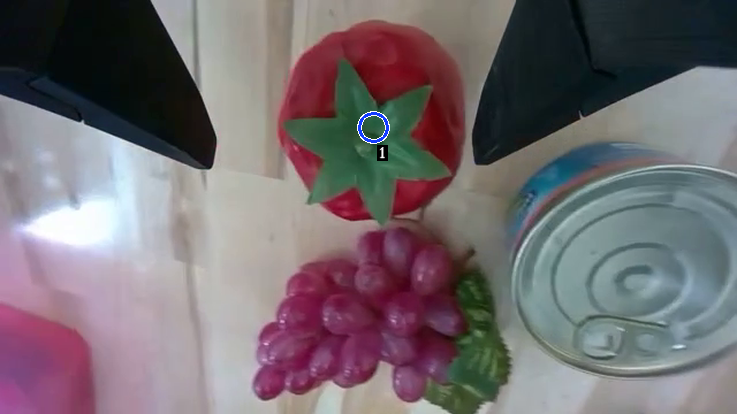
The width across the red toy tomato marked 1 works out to 5.8 centimetres.
